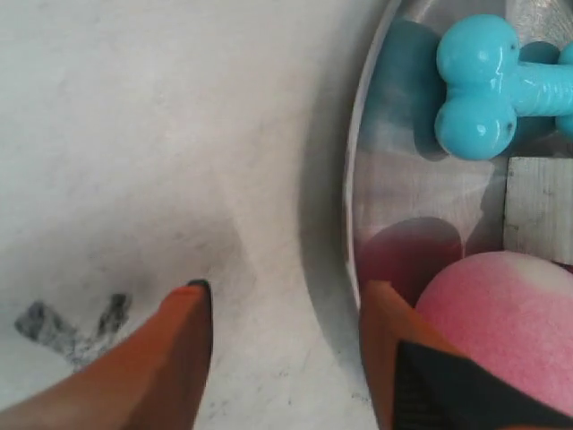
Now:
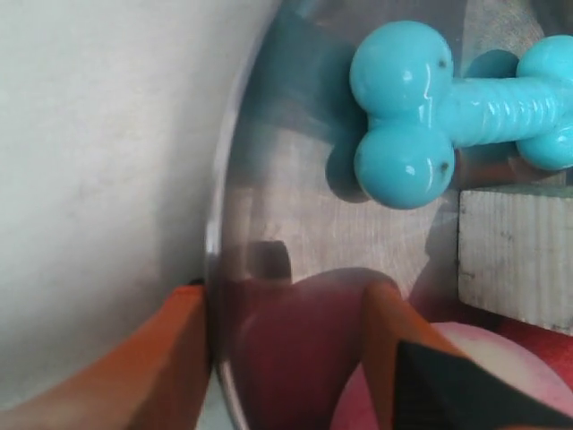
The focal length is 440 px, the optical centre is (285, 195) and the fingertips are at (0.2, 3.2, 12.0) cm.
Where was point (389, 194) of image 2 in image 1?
[463, 148]
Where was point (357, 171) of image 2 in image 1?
[438, 131]
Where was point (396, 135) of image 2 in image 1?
[472, 101]
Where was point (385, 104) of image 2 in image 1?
[464, 76]
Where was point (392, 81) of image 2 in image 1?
[472, 59]
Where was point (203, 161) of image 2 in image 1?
[332, 113]
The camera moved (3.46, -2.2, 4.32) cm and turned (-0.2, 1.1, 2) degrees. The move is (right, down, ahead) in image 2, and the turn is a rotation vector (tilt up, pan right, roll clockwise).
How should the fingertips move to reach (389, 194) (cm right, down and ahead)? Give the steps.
In image 1: (463, 148)
Lens distortion: small
With the camera's turn undone = (463, 148) rotated by (0.2, -1.1, -2) degrees = (452, 141)
Parallax in x = 452 - 389 = 63 px
Pixels from centre = 452 - 285 = 167 px
Depth = (focal length * move right - pixels from centre * move ahead) / parallax = (440 * 3.46 - 167 * 4.32) / 63 = (1522.4 - 721.44) / 63 = 800.96 / 63 = 12.7 cm
Right of the camera = (x - centre x) * depth / focal length = (389 - 285) * 12.7 / 440 = 3.0 cm
Down from the camera = (y - centre y) * depth / focal length = (194 - 195) * 12.7 / 440 = 0.0 cm
Offset = (right, down, depth) - fingertips = (3.0, 0.0, 12.7) - (0.2, 3.2, 12.0) = (2.8, -3.2, 0.7) cm
Between the fingers? no
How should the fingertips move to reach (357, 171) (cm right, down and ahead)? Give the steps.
In image 1: (438, 131)
Lens distortion: small
With the camera's turn undone = (438, 131) rotated by (0.2, -1.1, -2) degrees = (426, 125)
Parallax in x = 426 - 357 = 69 px
Pixels from centre = 426 - 285 = 141 px
Depth = (focal length * move right - pixels from centre * move ahead) / parallax = (440 * 3.46 - 141 * 4.32) / 69 = (1522.4 - 609.12) / 69 = 913.28 / 69 = 13.2 cm
Right of the camera = (x - centre x) * depth / focal length = (357 - 285) * 13.2 / 440 = 2.2 cm
Down from the camera = (y - centre y) * depth / focal length = (171 - 195) * 13.2 / 440 = -0.7 cm
Offset = (right, down, depth) - fingertips = (2.2, -0.7, 13.2) - (0.2, 3.2, 12.0) = (2.0, -3.9, 1.2) cm
Between the fingers? no
